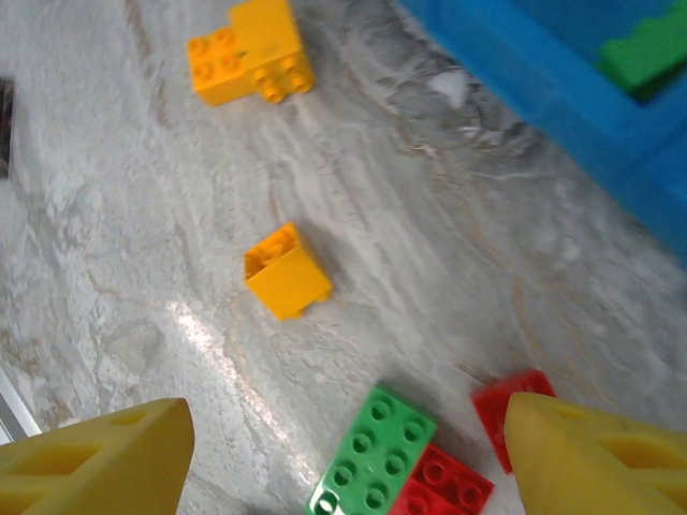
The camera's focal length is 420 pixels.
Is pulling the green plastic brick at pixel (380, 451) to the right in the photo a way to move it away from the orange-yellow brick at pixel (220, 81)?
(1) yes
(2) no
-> (1)
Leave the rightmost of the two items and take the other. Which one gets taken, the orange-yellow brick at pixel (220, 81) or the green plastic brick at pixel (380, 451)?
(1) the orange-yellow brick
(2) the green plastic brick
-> (1)
